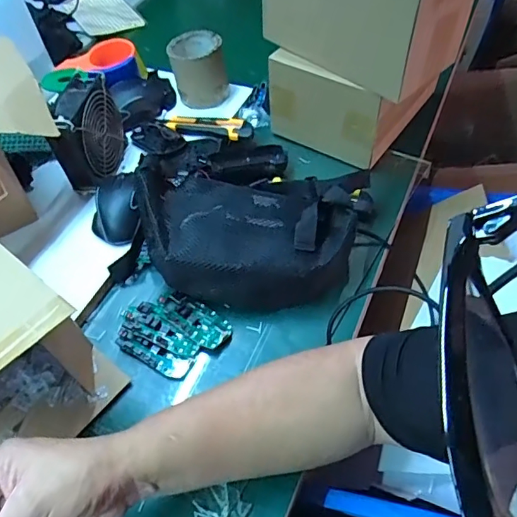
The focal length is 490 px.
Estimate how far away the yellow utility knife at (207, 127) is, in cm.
73.0
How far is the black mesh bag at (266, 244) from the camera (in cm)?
57.4
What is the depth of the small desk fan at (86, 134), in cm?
66.5
